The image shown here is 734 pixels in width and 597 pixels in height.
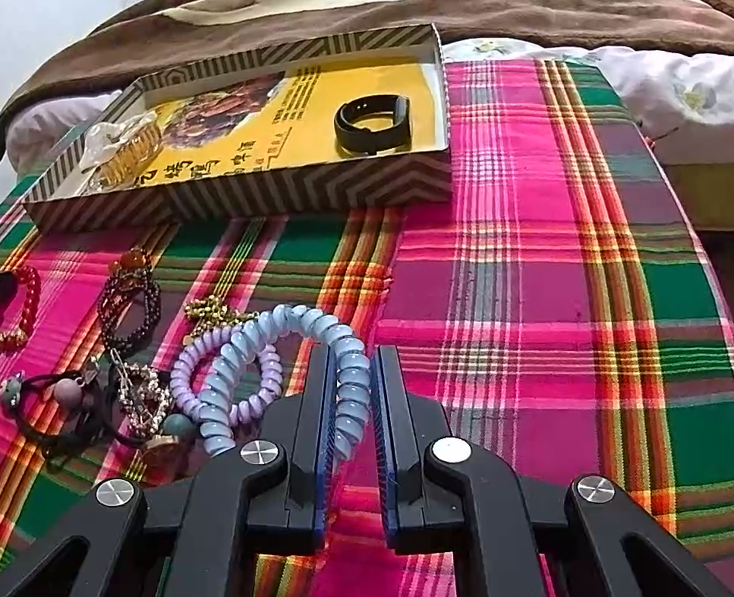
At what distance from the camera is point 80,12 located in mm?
1338

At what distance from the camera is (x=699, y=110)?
442 mm

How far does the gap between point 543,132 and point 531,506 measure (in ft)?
0.94

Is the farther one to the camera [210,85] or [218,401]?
[210,85]

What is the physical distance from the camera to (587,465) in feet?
0.50

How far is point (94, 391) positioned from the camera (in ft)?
0.67

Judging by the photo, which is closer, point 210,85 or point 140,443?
point 140,443

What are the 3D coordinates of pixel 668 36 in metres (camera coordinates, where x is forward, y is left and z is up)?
(0.519, -0.469, 0.379)

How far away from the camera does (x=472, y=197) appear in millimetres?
261

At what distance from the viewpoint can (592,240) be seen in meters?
0.22

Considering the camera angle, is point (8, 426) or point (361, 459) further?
point (8, 426)

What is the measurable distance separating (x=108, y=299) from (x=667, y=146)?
0.61 m

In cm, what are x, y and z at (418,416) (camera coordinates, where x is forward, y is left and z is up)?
(8.9, -1.0, -2.3)

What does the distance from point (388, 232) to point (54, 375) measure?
0.21 m

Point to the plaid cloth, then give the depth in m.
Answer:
(543,266), 0.219 m

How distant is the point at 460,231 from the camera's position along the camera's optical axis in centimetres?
24.5

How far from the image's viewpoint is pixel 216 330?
0.717 feet

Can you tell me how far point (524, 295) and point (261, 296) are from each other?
130 mm

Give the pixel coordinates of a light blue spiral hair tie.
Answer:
(277, 334)
